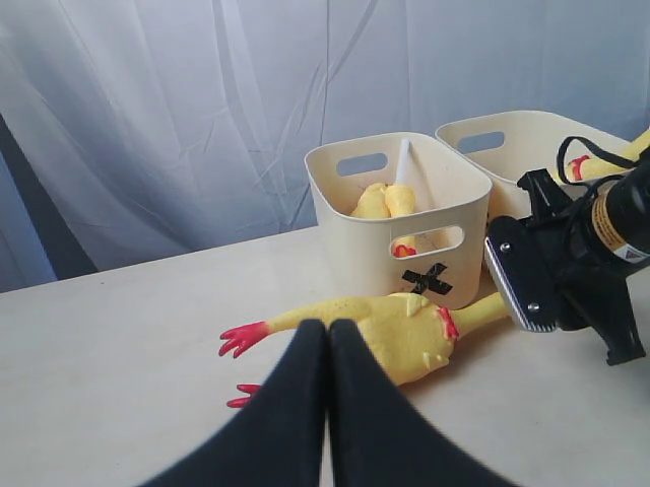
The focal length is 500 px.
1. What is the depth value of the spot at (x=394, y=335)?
Approximately 18.5 in
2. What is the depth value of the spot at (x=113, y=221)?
Approximately 39.0 in
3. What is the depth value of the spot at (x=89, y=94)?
Approximately 32.0 in
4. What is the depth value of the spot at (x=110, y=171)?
Approximately 35.9 in
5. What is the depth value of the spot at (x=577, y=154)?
Approximately 26.3 in
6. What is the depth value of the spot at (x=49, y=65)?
Approximately 31.1 in
